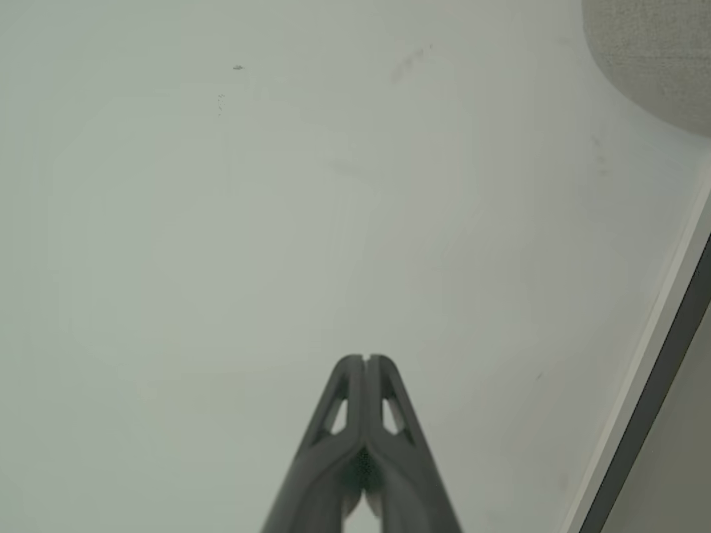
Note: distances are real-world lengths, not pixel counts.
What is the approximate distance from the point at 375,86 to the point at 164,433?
51.7 cm

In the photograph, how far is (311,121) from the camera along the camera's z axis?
1.731ft

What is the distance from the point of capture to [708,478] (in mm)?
573

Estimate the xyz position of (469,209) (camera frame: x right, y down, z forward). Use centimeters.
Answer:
(12.7, -6.3, 56.0)

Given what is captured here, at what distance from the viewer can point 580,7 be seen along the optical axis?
49.8 centimetres

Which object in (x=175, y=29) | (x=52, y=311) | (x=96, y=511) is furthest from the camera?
(x=96, y=511)

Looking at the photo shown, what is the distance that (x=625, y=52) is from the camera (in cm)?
31.9

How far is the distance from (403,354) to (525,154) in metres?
0.27

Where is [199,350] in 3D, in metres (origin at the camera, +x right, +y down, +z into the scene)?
(-0.199, 0.106, 0.612)

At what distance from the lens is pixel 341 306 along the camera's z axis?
0.59 meters

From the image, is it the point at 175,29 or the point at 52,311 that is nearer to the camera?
the point at 175,29

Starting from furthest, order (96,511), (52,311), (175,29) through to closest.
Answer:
(96,511)
(52,311)
(175,29)

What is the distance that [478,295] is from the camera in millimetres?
594

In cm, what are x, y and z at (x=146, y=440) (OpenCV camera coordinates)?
(-29.3, 24.1, 65.6)

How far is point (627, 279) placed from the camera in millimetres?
592

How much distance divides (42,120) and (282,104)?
0.803 ft

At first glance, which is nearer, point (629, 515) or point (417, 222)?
point (417, 222)

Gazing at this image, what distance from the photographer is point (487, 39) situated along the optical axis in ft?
1.66

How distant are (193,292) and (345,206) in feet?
0.68

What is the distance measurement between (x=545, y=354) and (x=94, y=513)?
70.4 centimetres

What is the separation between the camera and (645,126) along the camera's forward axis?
1.755 feet

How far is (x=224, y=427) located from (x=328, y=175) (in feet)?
1.21
